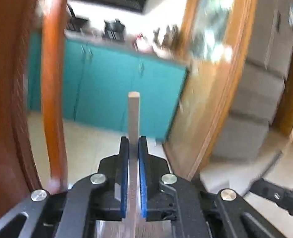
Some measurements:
Say the depth of the grey fridge at (x=260, y=84). A rough figure will do.
about 5ft
Give me the depth of the point at (x=118, y=110). A rough figure will do.
about 5ft
I'm wondering how far the point at (x=170, y=87) is from the point at (x=78, y=155). A rough figure will do.
about 3ft
